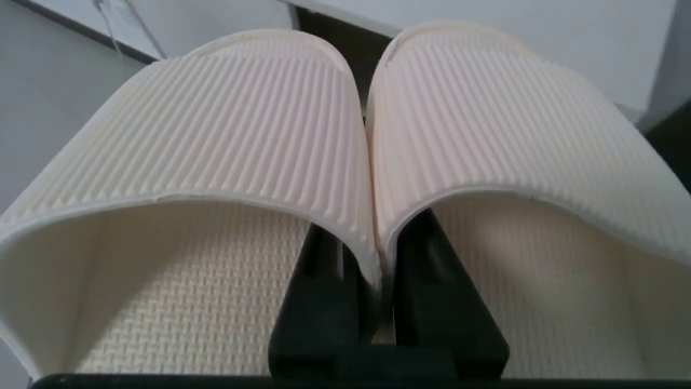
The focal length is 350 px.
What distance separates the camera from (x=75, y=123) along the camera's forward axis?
4.387 feet
